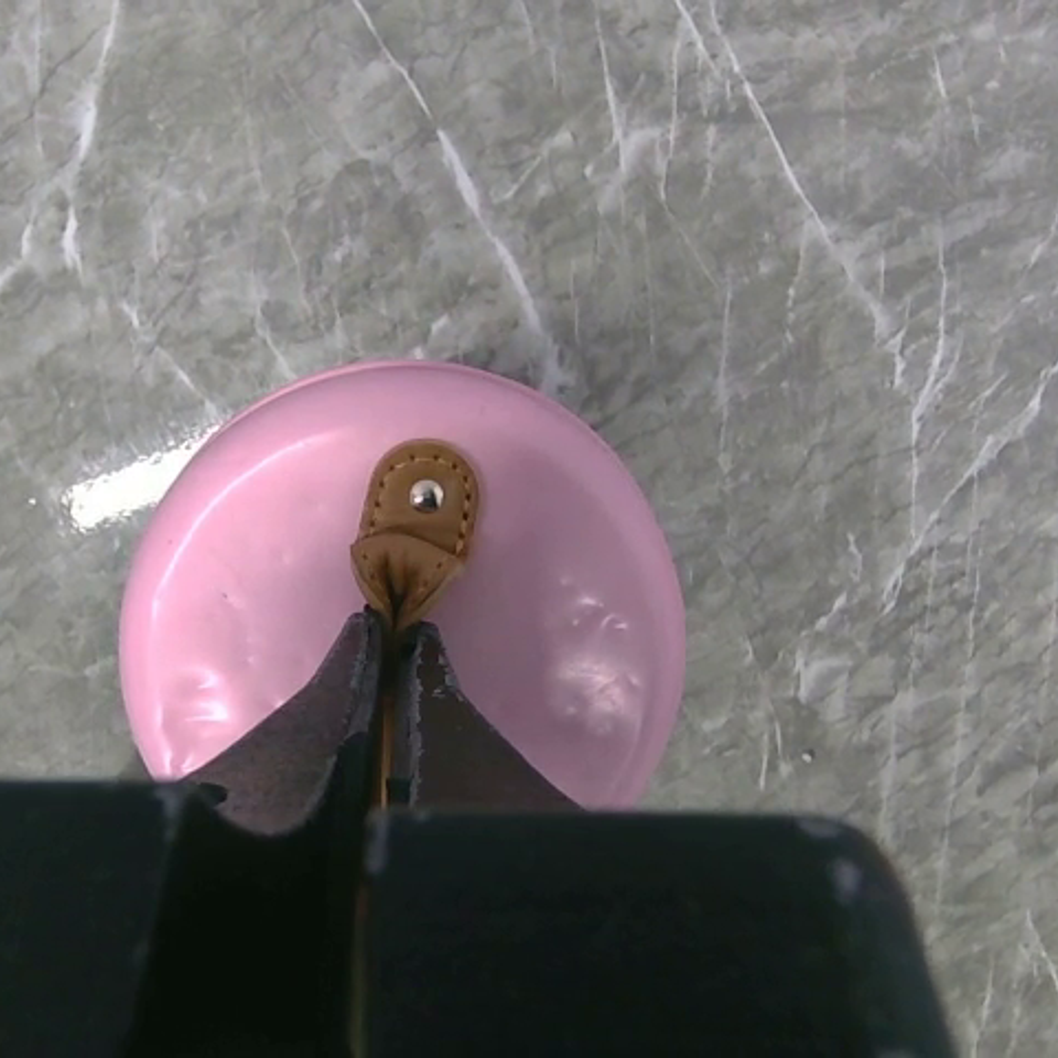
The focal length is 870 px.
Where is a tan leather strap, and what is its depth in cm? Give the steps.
Location: (411, 549)
Edges: (363, 522), (469, 551)
Size in pixels = √((469 − 363)² + (551 − 522)²) = 110 px
True size ≈ 1.9 cm
Depth = focal length × true size ÷ size in pixels = 870 × 1.9 ÷ 110 = 15.0 cm
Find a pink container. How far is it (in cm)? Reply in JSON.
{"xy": [558, 622], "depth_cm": 15.8}
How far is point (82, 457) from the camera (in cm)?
32.4
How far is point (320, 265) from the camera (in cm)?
31.7
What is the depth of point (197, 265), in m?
0.316
